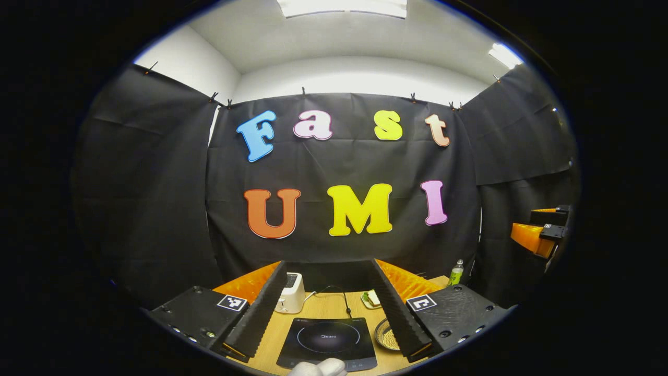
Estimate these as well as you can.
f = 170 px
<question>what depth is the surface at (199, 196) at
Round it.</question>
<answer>About 70 centimetres.</answer>
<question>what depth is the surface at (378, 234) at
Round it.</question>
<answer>About 83 centimetres.</answer>
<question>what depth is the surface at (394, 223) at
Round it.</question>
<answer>About 84 centimetres.</answer>
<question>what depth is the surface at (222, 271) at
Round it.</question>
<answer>About 73 centimetres.</answer>
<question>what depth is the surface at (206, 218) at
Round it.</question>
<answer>About 72 centimetres.</answer>
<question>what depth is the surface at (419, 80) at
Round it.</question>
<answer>About 97 centimetres.</answer>
